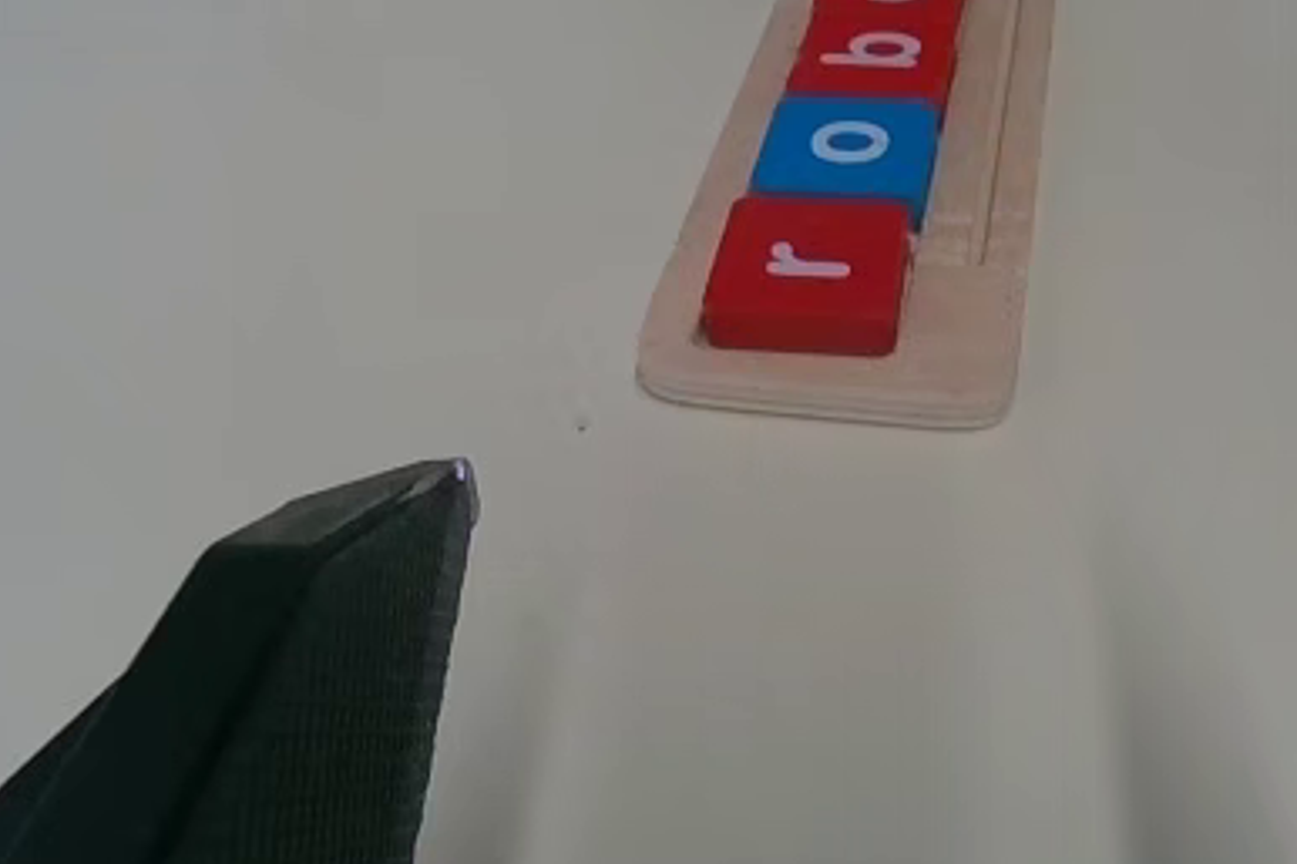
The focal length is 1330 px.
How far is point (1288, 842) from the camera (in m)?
0.140
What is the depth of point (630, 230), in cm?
22.6
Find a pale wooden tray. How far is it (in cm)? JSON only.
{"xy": [959, 354], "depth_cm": 19.0}
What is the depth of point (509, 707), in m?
0.158
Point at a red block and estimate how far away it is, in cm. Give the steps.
Pixel: (808, 273)
Edges: (715, 270), (906, 280)
Size in pixels = √((906 - 715)² + (280 - 270)²) = 191 px
True size ≈ 2.8 cm
Distance from the camera = focal length × true size / size in pixels = 1330 × 2.8 / 191 = 19.5 cm
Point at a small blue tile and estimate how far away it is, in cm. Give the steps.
Pixel: (831, 146)
Edges: (768, 132), (932, 167)
Size in pixels = √((932 - 768)² + (167 - 132)²) = 168 px
True size ≈ 2.8 cm
Distance from the camera = focal length × true size / size in pixels = 1330 × 2.8 / 168 = 22.2 cm
